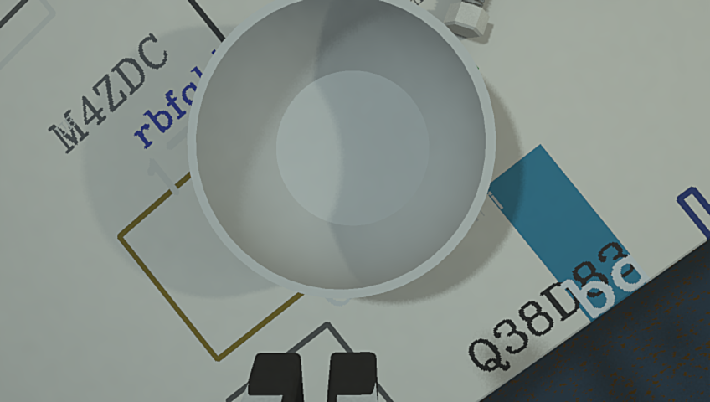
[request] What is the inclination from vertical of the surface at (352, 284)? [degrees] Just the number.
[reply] 5
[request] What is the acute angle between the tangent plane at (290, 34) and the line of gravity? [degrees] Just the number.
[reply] 18
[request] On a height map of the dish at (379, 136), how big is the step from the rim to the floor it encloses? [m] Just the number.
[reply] 0.06
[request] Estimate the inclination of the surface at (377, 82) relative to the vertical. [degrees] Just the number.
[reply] 90
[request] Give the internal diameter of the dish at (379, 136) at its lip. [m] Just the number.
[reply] 0.13
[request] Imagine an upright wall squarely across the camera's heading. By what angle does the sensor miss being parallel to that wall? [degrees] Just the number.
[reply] 82
